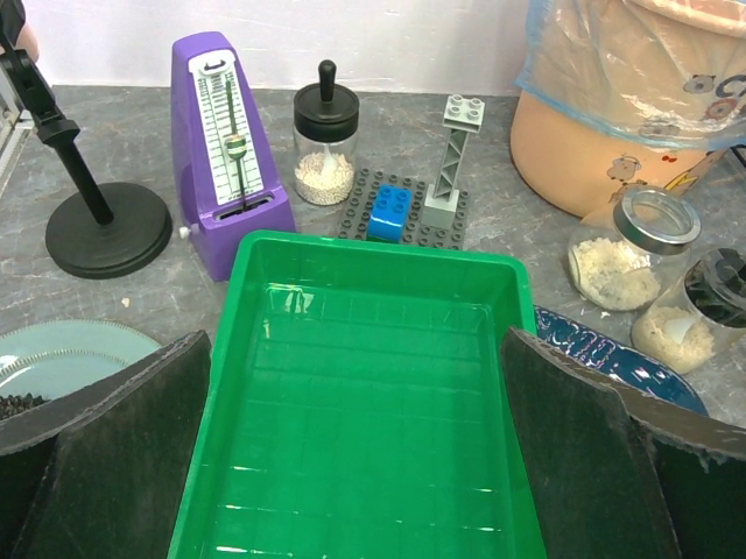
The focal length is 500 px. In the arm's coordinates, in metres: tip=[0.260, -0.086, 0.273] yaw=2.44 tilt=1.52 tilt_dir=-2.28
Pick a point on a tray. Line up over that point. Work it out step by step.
Tray: at (357, 462)
Spot straight below the gripper: (330, 526)
Offset right in the picture ≈ 0.019 m
Offset up in the picture ≈ 0.045 m
Picture right, in the arm's axes = (cos(yaw), sin(yaw)) = (cos(2.44), sin(2.44)) = (-0.764, 0.645)
Picture up, in the arm's axes = (-sin(yaw), cos(yaw)) = (-0.645, -0.764)
Move = offset right × picture right + offset up × picture up = 0.019 × (-0.764, 0.645) + 0.045 × (-0.645, -0.764) = (-0.044, -0.022) m
New position = tip + move = (0.260, -0.086) + (-0.044, -0.022) = (0.216, -0.108) m
Length of the move = √((-0.044)² + (-0.022)²) = 0.049 m
Lined up to begin with (within 0.02 m)? 0.049 ≥ 0.02, so no
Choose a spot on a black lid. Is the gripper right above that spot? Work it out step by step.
Black lid: at (325, 101)
Spot straight below the gripper: (330, 526)
Offset right in the picture ≈ -0.018 m
Offset up in the picture ≈ 0.338 m
Picture right, in the arm's axes = (cos(yaw), sin(yaw)) = (cos(2.44), sin(2.44)) = (-0.764, 0.645)
Picture up, in the arm's axes = (-sin(yaw), cos(yaw)) = (-0.645, -0.764)
Move = offset right × picture right + offset up × picture up = -0.018 × (-0.764, 0.645) + 0.338 × (-0.645, -0.764) = (-0.204, -0.270) m
New position = tip + move = (0.260, -0.086) + (-0.204, -0.270) = (0.056, -0.356) m
Length of the move = √((-0.204)² + (-0.270)²) = 0.338 m
Lined up (within 0.02 m)? 0.338 ≥ 0.02, so no
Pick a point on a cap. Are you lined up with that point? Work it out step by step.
Cap: at (655, 220)
Spot straight below the gripper: (330, 526)
Offset right in the picture ≈ 0.264 m
Offset up in the picture ≈ 0.218 m
Picture right, in the arm's axes = (cos(yaw), sin(yaw)) = (cos(2.44), sin(2.44)) = (-0.764, 0.645)
Picture up, in the arm's axes = (-sin(yaw), cos(yaw)) = (-0.645, -0.764)
Move = offset right × picture right + offset up × picture up = 0.264 × (-0.764, 0.645) + 0.218 × (-0.645, -0.764) = (-0.342, 0.004) m
New position = tip + move = (0.260, -0.086) + (-0.342, 0.004) = (-0.082, -0.082) m
Length of the move = √((-0.342)² + 0.004²) = 0.342 m
Lined up (within 0.02 m)? 0.342 ≥ 0.02, so no
